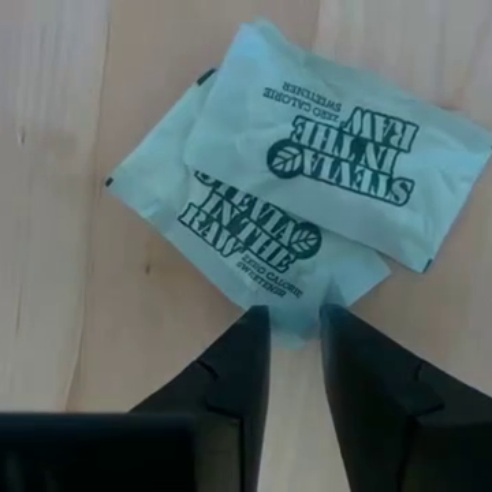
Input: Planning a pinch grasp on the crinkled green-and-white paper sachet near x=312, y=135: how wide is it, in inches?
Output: I'd estimate 1.4 inches.
